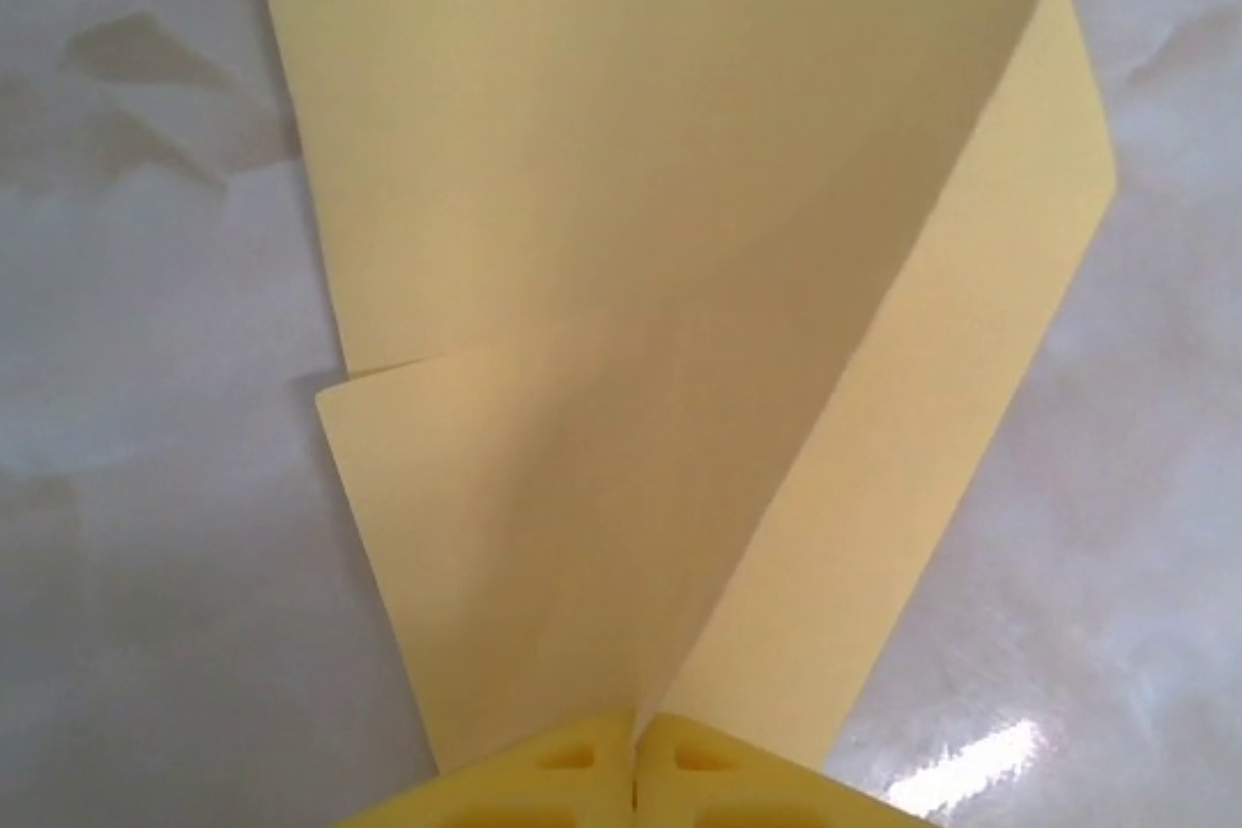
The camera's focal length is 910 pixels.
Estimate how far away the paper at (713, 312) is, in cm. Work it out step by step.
True span ≈ 8.5 cm
Edges: (340, 319), (1053, 306)
Apparent span = √((1053 - 340)² + (319 - 306)²) = 713 px
Distance from the camera = focal length × true span / apparent span = 910 × 8.5 / 713 = 10.8 cm
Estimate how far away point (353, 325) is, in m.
0.10
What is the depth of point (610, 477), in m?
0.10
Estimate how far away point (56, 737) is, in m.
0.09
